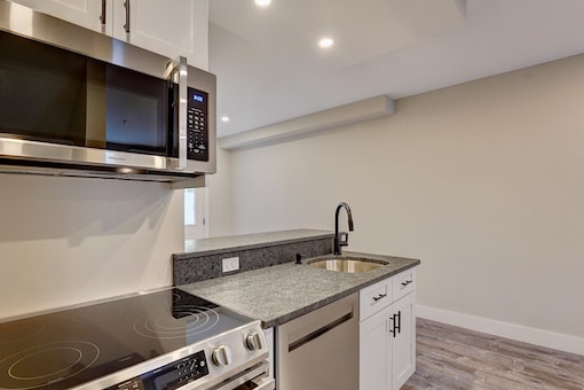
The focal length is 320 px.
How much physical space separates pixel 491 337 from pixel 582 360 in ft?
2.03

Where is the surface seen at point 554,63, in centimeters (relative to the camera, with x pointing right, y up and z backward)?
(232, 116, -307)

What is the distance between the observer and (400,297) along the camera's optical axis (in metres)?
2.12

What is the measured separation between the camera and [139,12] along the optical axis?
1.23 m

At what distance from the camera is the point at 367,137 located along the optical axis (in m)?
4.21

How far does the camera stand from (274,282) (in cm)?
166

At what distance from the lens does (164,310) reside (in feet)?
3.98

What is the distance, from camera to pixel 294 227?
5.05 meters

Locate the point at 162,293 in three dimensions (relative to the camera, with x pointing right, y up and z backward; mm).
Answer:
(-615, -461, -1425)

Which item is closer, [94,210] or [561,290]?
[94,210]

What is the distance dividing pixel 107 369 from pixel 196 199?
4.96 meters

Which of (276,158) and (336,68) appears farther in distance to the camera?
(276,158)

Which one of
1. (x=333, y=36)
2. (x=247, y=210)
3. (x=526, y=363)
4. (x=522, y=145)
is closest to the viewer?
(x=333, y=36)

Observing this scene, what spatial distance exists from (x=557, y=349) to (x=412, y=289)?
1746mm

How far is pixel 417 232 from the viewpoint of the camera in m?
3.80

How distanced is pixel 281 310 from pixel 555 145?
10.3ft

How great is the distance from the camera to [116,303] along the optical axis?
4.13ft

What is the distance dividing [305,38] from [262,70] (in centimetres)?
96

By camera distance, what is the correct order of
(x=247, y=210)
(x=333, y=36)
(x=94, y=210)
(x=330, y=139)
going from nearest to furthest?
(x=94, y=210)
(x=333, y=36)
(x=330, y=139)
(x=247, y=210)

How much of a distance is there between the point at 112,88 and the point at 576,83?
3663mm

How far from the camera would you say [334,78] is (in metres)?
3.32

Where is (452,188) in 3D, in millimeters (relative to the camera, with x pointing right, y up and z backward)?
(1706, 63, -3572)

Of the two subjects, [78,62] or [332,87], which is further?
[332,87]
